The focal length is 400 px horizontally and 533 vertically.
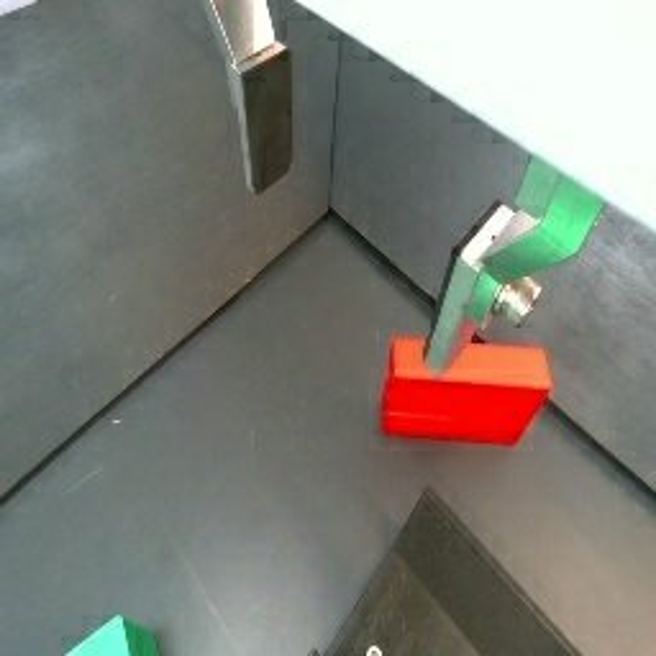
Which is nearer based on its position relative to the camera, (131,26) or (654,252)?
(654,252)

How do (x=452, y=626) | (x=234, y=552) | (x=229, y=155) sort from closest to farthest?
1. (x=452, y=626)
2. (x=234, y=552)
3. (x=229, y=155)

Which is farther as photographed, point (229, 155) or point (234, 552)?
point (229, 155)

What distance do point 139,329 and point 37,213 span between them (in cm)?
9.1

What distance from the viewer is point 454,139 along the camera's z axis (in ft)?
1.132

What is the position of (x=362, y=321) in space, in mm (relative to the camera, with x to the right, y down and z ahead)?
(37, -6, 354)

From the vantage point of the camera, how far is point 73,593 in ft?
0.840

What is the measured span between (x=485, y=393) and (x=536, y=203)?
0.180 metres

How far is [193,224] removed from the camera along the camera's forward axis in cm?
33.7

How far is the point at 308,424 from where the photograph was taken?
30.9cm

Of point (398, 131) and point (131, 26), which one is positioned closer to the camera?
point (131, 26)

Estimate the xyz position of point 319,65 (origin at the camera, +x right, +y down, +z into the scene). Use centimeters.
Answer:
(-0.1, -19.5, 39.2)

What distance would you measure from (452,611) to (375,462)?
8.6cm

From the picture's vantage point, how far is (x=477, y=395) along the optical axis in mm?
262

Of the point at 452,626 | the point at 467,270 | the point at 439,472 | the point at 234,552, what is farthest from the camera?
the point at 439,472

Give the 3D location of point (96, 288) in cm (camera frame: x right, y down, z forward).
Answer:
(-17.0, -2.4, 30.2)

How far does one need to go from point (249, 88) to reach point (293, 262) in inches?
10.30

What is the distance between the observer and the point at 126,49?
0.305 metres

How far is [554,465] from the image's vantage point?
0.293 m

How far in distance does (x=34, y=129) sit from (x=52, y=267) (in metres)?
0.073

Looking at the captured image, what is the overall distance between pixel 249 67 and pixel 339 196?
284mm

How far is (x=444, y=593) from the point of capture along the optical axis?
0.243 metres

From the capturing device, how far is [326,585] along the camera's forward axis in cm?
25.8
